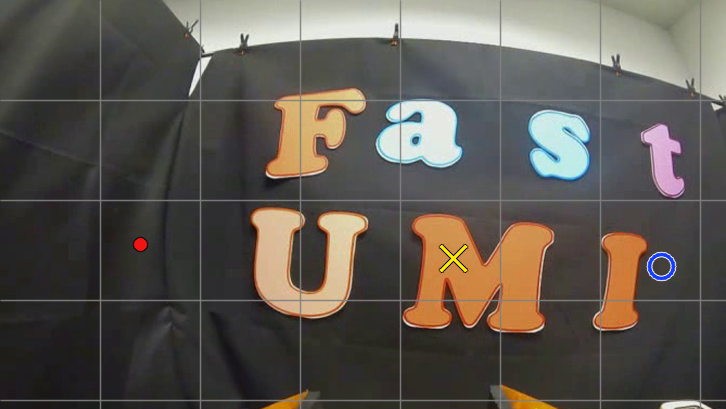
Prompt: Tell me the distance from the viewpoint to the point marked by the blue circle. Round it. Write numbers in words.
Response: sixty-nine centimetres

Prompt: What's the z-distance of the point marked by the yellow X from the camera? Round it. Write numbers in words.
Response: seventy-eight centimetres

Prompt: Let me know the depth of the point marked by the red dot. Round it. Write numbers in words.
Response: seventy-eight centimetres

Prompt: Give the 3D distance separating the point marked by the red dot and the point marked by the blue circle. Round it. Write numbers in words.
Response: one hundred forty-two centimetres

